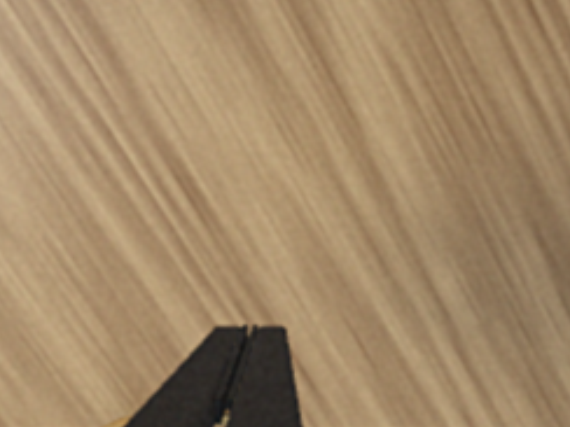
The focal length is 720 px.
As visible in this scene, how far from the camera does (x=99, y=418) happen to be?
0.645 feet

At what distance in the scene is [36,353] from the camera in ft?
0.631

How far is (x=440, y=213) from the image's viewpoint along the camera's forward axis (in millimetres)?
172

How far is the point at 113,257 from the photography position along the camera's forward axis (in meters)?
0.183

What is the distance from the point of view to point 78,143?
0.575 ft

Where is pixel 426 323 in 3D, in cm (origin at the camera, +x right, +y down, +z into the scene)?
(3.6, 2.8, 18.1)

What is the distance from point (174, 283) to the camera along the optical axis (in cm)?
18.3

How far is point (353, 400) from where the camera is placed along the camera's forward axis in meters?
0.189

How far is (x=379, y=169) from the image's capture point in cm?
17.0

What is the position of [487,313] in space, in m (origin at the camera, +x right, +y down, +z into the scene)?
(0.051, 0.026, 0.178)

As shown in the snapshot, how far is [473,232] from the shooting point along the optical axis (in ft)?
0.566
